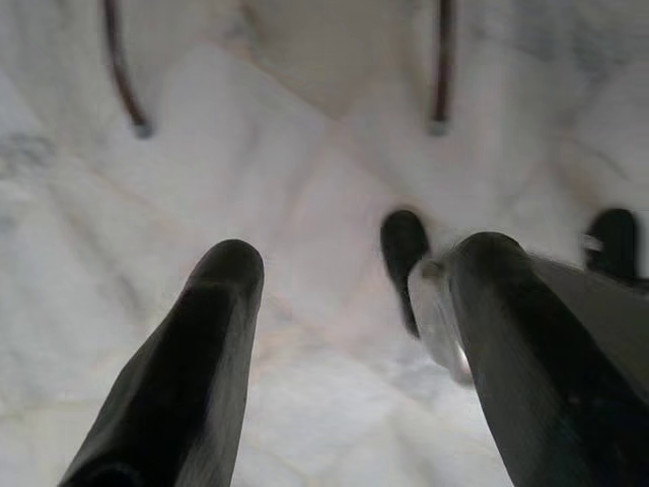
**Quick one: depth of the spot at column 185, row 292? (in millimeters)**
About 78 mm.

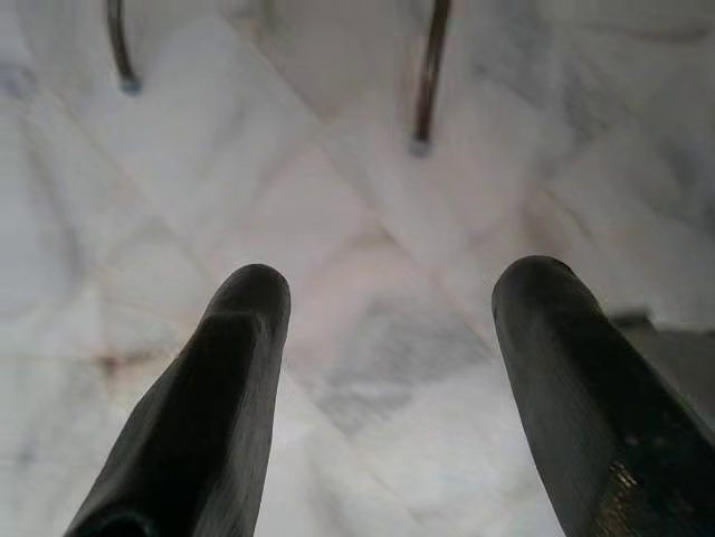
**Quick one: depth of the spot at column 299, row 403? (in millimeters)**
About 649 mm.

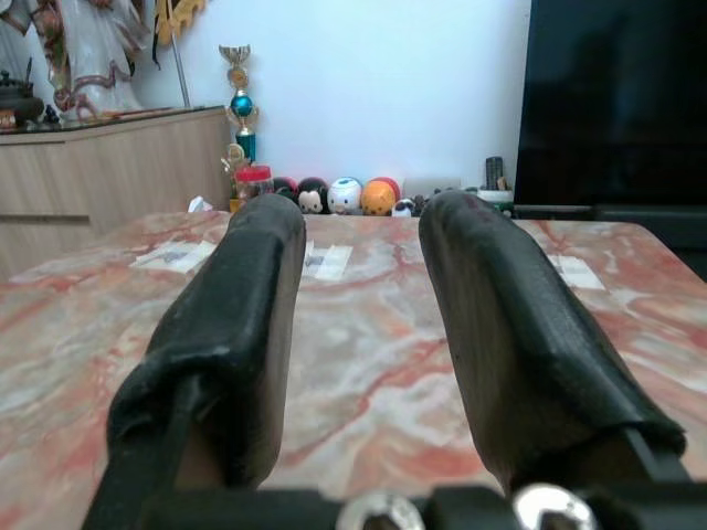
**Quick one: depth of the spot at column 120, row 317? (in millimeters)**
About 500 mm.

